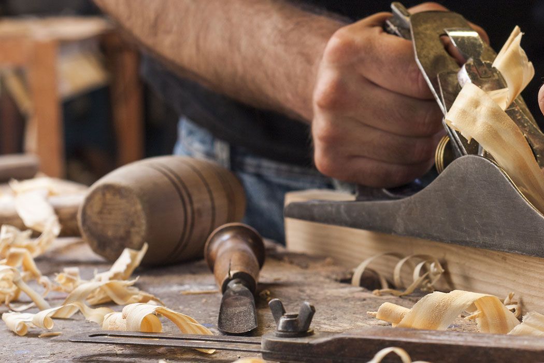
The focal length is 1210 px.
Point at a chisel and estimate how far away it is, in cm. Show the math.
Pixel: (235, 274)
Opposite edges: (234, 223), (238, 335)
Span in the image = √((238 − 234)² + (335 − 223)²) = 112 px
Real span ≈ 6.2 cm
Depth = focal length × real span ÷ span in the image = 1210 × 6.2 ÷ 112 = 67.0 cm
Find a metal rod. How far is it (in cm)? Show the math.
Pixel: (172, 340)
Opposite edges: (70, 337), (261, 344)
Span in the image = √((261 − 70)² + (344 − 337)²) = 191 px
Real span ≈ 8.7 cm
Depth = focal length × real span ÷ span in the image = 1210 × 8.7 ÷ 191 = 55.1 cm
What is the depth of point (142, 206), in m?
0.76
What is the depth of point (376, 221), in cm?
72.2
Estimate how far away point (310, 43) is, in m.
0.84
